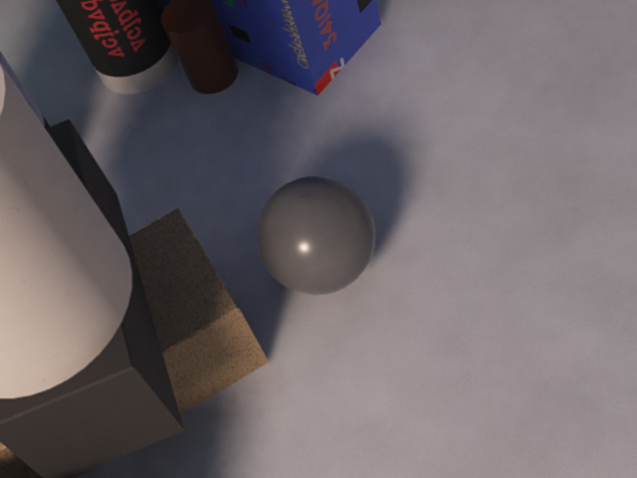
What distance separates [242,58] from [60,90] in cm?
11.6

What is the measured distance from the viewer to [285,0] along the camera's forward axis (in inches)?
20.22

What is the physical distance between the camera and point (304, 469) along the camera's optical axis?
0.45 meters

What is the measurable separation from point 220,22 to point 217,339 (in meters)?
0.21

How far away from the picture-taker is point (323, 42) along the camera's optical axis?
21.78 inches

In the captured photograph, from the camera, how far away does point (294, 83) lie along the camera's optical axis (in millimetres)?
578

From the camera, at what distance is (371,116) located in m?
0.56

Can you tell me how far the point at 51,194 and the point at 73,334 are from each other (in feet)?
0.18

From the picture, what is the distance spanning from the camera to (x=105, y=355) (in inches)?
14.66

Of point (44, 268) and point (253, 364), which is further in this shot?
point (253, 364)

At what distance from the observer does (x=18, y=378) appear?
359mm

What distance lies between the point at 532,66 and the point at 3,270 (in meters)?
0.33

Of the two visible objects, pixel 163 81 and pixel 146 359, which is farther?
pixel 163 81

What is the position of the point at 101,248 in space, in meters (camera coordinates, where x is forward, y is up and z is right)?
(0.361, -0.003, -0.077)

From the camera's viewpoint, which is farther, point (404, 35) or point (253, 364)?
point (404, 35)

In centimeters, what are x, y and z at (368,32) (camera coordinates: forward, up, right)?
(58.5, 11.9, 2.9)

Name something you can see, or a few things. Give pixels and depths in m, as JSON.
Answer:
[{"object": "ball", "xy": [316, 235], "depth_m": 0.456}]

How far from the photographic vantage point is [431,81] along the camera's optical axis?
22.07 inches
